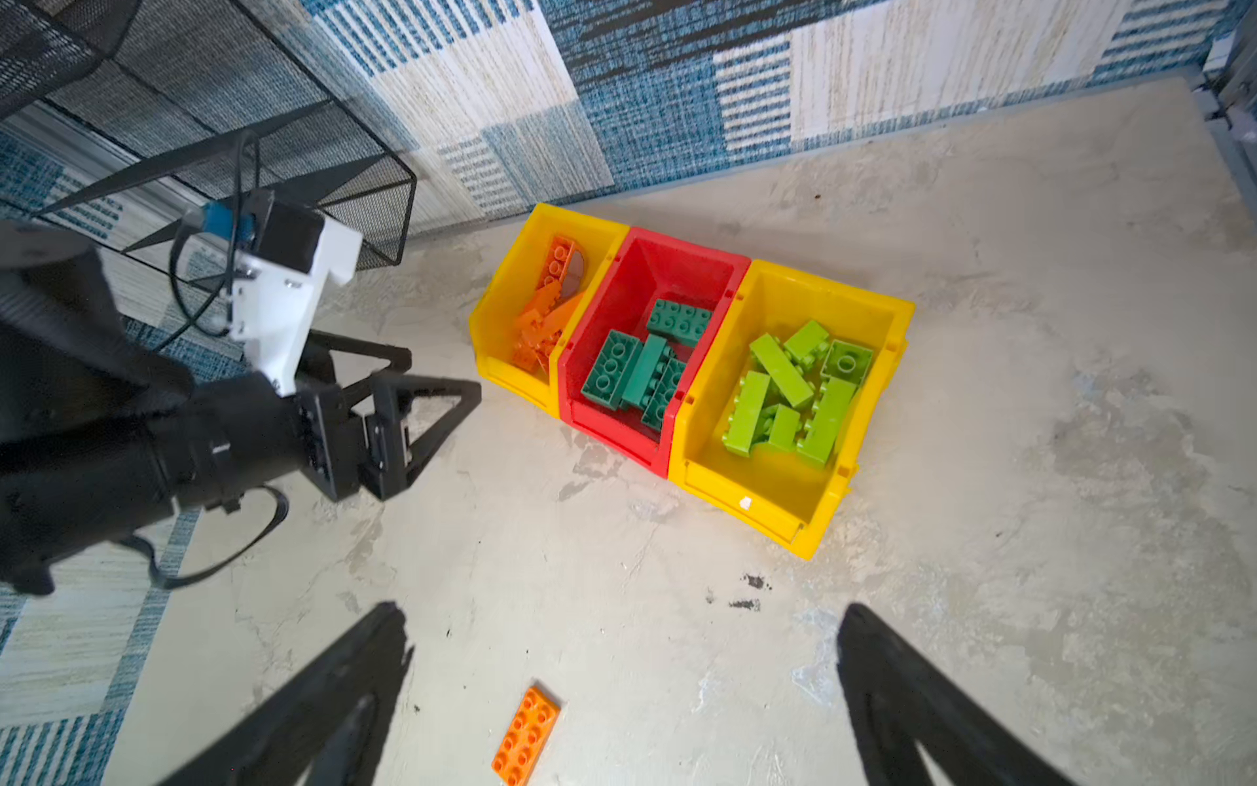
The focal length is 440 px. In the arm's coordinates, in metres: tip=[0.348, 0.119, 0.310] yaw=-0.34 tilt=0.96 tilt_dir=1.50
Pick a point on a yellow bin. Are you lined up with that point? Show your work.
Yellow bin: at (600, 236)
Going straight down, the gripper lands at: (750, 618)
Offset right in the picture ~ -0.094 m
Offset up in the picture ~ 0.318 m
Picture right, in the arm's axes = (cos(yaw), sin(yaw)) = (cos(-0.34), sin(-0.34)) = (0.943, -0.333)
Picture up, in the arm's axes = (-sin(yaw), cos(yaw)) = (0.333, 0.943)
Move = offset right * picture right + offset up * picture up = -0.094 * (0.943, -0.333) + 0.318 * (0.333, 0.943) = (0.017, 0.331) m
New position = tip + move = (0.348, 0.119) + (0.017, 0.331) = (0.365, 0.450) m
Length of the move = sqrt(0.017**2 + 0.331**2) = 0.331 m
Lined up (within 0.02 m)? 0.331 >= 0.02, so no
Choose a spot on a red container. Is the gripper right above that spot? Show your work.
Red container: at (678, 271)
Going straight down, the gripper lands at: (750, 618)
Offset right in the picture ~ -0.025 m
Offset up in the picture ~ 0.278 m
Picture right, in the arm's axes = (cos(yaw), sin(yaw)) = (cos(-0.34), sin(-0.34)) = (0.943, -0.333)
Picture up, in the arm's axes = (-sin(yaw), cos(yaw)) = (0.333, 0.943)
Move = offset right * picture right + offset up * picture up = -0.025 * (0.943, -0.333) + 0.278 * (0.333, 0.943) = (0.069, 0.270) m
New position = tip + move = (0.348, 0.119) + (0.069, 0.270) = (0.417, 0.389) m
Length of the move = sqrt(0.069**2 + 0.270**2) = 0.279 m
Lined up (within 0.02 m)? 0.279 >= 0.02, so no
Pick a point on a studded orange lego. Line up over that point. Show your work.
Studded orange lego: at (526, 738)
Going straight down, the gripper lands at: (750, 618)
Offset right in the picture ~ -0.186 m
Offset up in the picture ~ -0.082 m
Picture right, in the arm's axes = (cos(yaw), sin(yaw)) = (cos(-0.34), sin(-0.34)) = (0.943, -0.333)
Picture up, in the arm's axes = (-sin(yaw), cos(yaw)) = (0.333, 0.943)
Move = offset right * picture right + offset up * picture up = -0.186 * (0.943, -0.333) + (-0.082) * (0.333, 0.943) = (-0.203, -0.015) m
New position = tip + move = (0.348, 0.119) + (-0.203, -0.015) = (0.145, 0.104) m
Length of the move = sqrt((-0.203)**2 + (-0.015)**2) = 0.204 m
Already lined up (within 0.02 m)? 0.204 >= 0.02, so no
